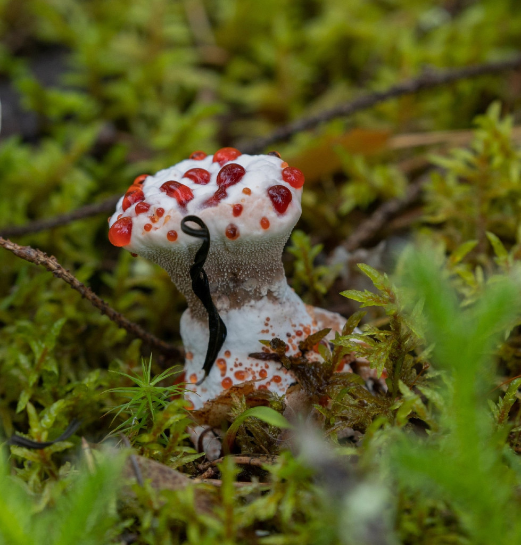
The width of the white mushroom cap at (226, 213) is 1.2 in.
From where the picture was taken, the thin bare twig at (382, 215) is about 7.3 in away.
